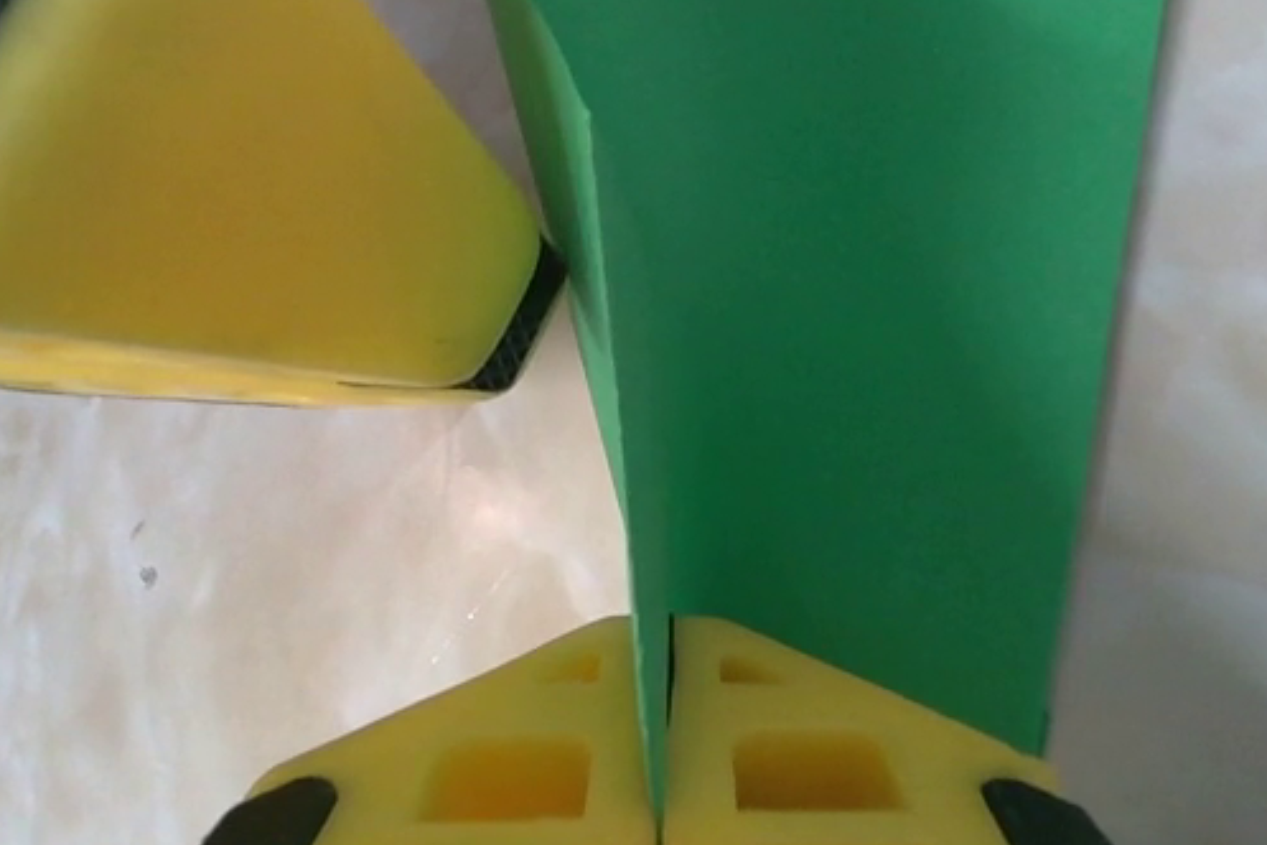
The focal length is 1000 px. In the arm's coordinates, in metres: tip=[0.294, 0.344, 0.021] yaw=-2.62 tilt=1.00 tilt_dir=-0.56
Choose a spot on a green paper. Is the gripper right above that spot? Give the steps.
Green paper: at (830, 41)
Spot straight below the gripper: (721, 672)
Offset right in the picture ≈ 0.020 m
Offset up in the picture ≈ 0.065 m
Picture right, in the arm's axes = (cos(yaw), sin(yaw)) = (cos(-2.62), sin(-2.62)) = (-0.867, -0.498)
Picture up, in the arm's axes = (-sin(yaw), cos(yaw)) = (0.498, -0.867)
Move = offset right * picture right + offset up * picture up = 0.020 * (-0.867, -0.498) + 0.065 * (0.498, -0.867) = (0.015, -0.066) m
New position = tip + move = (0.294, 0.344) + (0.015, -0.066) = (0.309, 0.278) m
Length of the move = sqrt(0.015^2 + (-0.066)^2) = 0.068 m
Lined up (within 0.02 m)? 0.068 >= 0.02, so no
